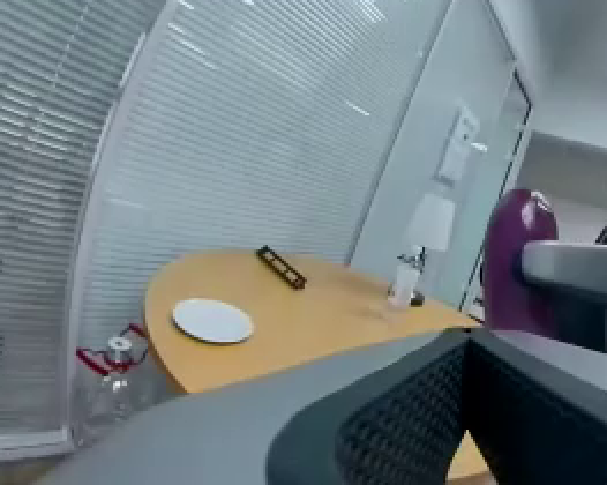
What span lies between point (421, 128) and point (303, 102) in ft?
2.541

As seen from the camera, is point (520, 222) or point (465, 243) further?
point (465, 243)

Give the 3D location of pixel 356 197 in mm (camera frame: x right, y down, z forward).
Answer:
(231, -199, 1592)

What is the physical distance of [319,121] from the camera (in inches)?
50.86

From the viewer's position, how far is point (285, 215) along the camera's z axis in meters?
1.386

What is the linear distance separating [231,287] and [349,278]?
0.489 metres

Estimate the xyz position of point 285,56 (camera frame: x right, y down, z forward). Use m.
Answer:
(-0.096, -0.590, 1.087)

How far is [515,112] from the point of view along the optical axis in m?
2.574

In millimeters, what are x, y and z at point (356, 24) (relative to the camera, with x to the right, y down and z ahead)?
(145, -819, 1175)

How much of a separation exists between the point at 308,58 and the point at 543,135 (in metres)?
2.949

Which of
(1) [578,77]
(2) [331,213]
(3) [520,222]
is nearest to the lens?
(3) [520,222]

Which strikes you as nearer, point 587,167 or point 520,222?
point 520,222

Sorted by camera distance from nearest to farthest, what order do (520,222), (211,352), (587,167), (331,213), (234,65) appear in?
(520,222) → (211,352) → (234,65) → (331,213) → (587,167)

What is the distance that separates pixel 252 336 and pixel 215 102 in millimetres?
662

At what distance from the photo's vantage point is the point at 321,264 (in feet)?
4.494

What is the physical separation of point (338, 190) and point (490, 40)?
4.941 ft

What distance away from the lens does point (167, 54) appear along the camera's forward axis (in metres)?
0.894

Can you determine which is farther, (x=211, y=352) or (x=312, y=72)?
(x=312, y=72)

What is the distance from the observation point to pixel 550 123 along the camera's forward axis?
2.715 meters

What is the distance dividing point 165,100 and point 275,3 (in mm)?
442

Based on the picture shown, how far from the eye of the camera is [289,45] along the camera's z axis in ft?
3.535

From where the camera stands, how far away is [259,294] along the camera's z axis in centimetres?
97.0

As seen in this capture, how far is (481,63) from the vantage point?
5.974 feet
